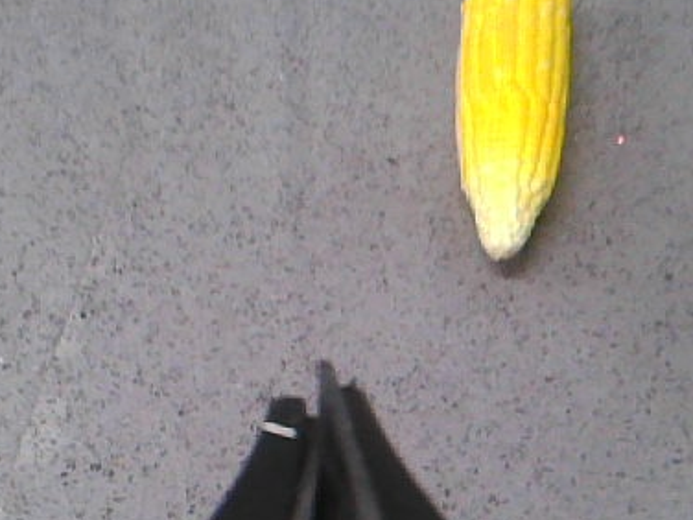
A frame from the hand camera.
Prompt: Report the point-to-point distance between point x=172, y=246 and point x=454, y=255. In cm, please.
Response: 12 cm

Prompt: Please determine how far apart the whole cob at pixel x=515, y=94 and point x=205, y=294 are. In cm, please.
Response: 15 cm

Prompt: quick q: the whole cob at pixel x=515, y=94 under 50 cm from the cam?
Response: Yes

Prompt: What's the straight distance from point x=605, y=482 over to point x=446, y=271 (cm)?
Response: 10 cm

